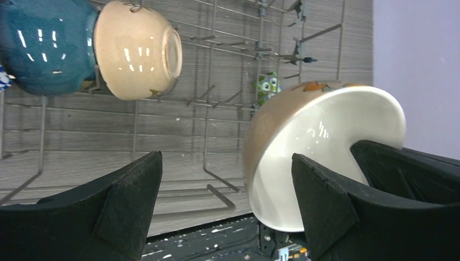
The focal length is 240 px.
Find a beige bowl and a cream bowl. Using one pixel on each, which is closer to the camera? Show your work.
Beige bowl: at (138, 46), depth ~ 24.8 cm
Cream bowl: at (323, 115), depth ~ 18.3 cm
Comparison: 18.3 < 24.8
Closer to the camera: cream bowl
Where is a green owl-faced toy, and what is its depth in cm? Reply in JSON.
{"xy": [267, 84], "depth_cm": 44.7}
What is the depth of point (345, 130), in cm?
18.3
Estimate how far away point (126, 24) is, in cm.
24.2
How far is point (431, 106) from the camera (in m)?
0.526
